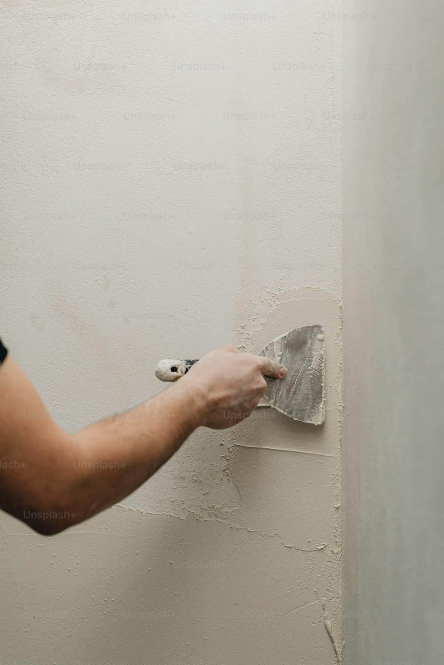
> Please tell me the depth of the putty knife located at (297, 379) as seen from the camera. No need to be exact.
~87 cm
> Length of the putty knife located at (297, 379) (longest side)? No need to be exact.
~20 cm
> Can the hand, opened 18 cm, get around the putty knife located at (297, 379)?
Yes
